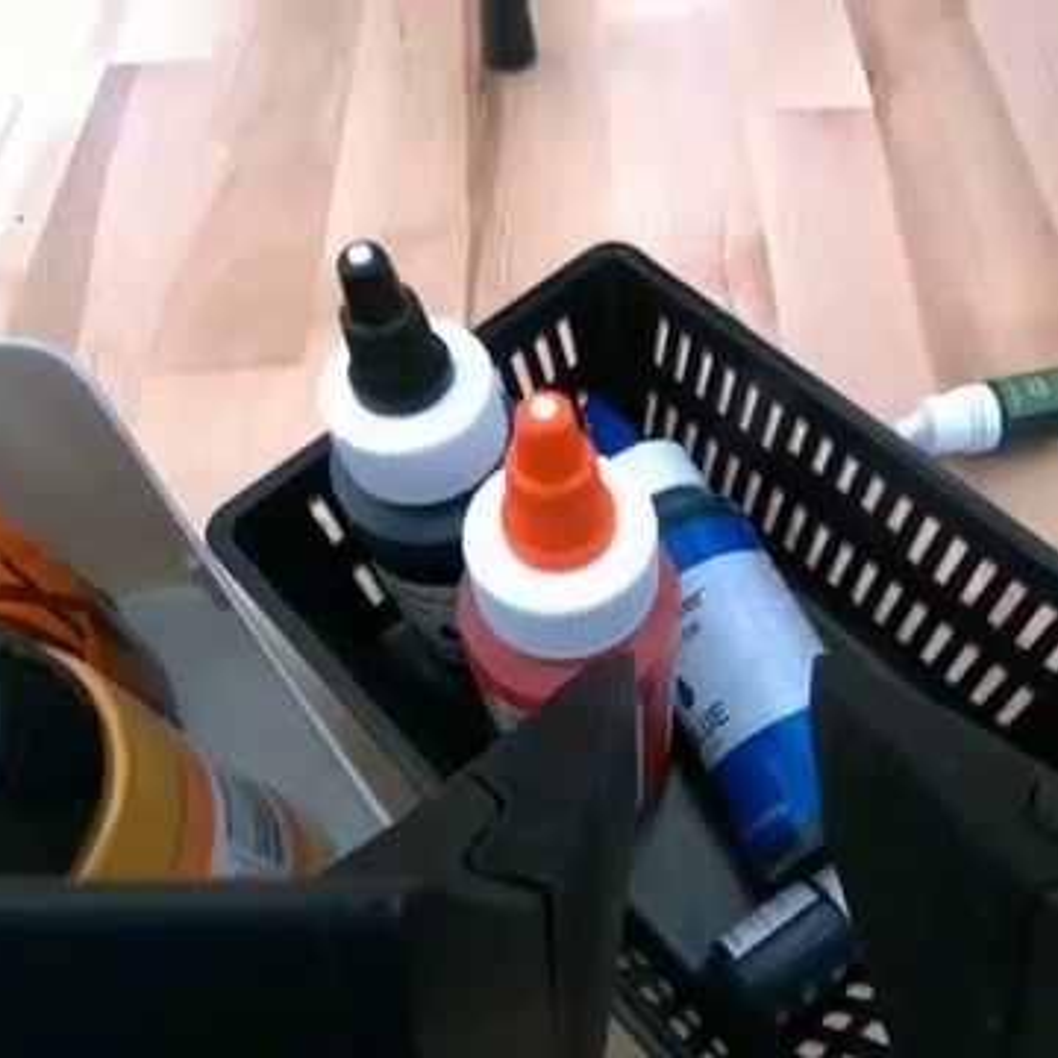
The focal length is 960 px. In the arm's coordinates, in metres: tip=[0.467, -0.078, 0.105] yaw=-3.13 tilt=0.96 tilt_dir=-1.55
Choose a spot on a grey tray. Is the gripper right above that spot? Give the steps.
Grey tray: at (80, 501)
Where the gripper would land: (701, 919)
Error right in the picture ≈ -0.128 m
Error up in the picture ≈ 0.071 m
Picture right, in the arm's axes = (cos(yaw), sin(yaw)) = (cos(-3.13), sin(-3.13)) = (-1.000, -0.012)
Picture up, in the arm's axes = (-sin(yaw), cos(yaw)) = (0.012, -1.000)
Move = error right × picture right + error up × picture up = -0.128 × (-1.000, -0.012) + 0.071 × (0.012, -1.000) = (0.129, -0.069) m
Target = tip + move = (0.467, -0.078) + (0.129, -0.069) = (0.596, -0.147) m
Length of the move = √(0.129² + (-0.069)²) = 0.146 m
Lined up (within 0.02 m)? 0.146 ≥ 0.02, so no
